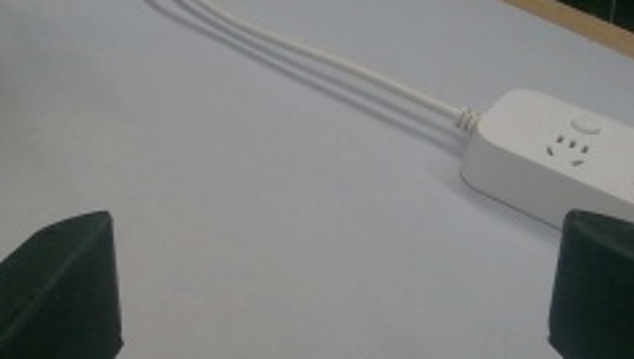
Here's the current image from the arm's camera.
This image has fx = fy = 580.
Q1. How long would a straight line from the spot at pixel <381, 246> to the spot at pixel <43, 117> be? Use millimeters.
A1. Around 204 mm.

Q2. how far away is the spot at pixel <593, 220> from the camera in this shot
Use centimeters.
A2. Around 9.5 cm.

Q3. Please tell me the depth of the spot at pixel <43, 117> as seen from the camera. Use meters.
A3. Around 0.319 m.

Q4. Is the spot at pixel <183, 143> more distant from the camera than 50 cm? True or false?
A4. False.

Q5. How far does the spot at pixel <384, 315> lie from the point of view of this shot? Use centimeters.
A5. Around 24.0 cm.

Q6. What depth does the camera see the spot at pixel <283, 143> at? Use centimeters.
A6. Around 32.5 cm.

